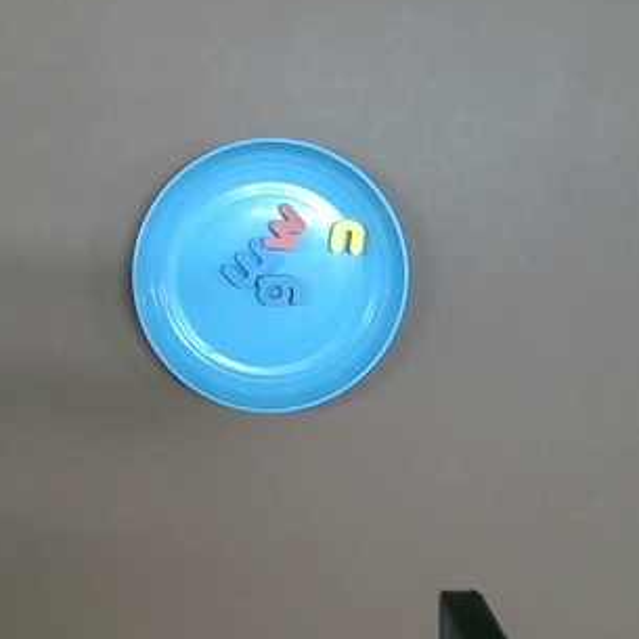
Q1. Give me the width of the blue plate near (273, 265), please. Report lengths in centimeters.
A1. 19.7 cm wide.

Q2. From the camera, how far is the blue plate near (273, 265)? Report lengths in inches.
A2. Roughly 23.5 in from the viewpoint.

